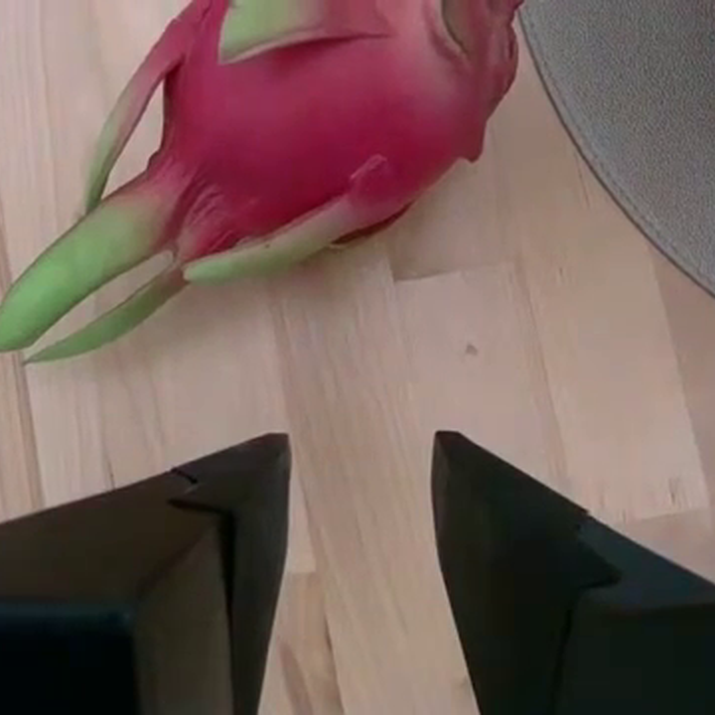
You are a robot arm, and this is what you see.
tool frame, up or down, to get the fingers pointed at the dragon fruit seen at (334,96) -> up
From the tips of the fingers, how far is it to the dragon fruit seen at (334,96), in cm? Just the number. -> 9.4
